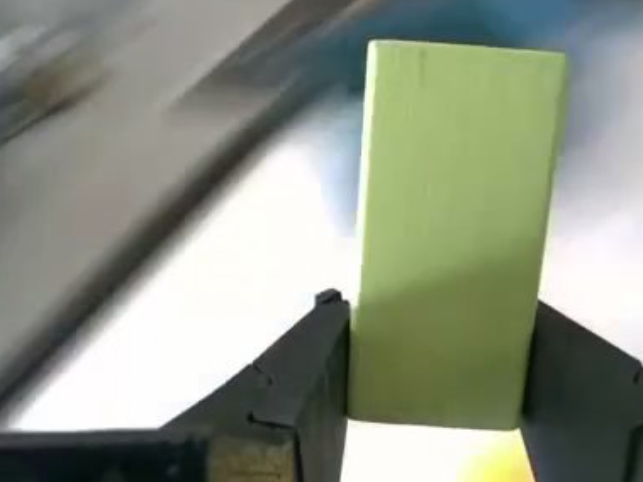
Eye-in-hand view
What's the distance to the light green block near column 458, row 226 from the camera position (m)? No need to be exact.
About 0.09 m from the camera.
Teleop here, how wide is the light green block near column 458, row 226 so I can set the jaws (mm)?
Approximately 30 mm.
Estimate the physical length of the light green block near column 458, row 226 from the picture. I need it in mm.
About 62 mm, I think.
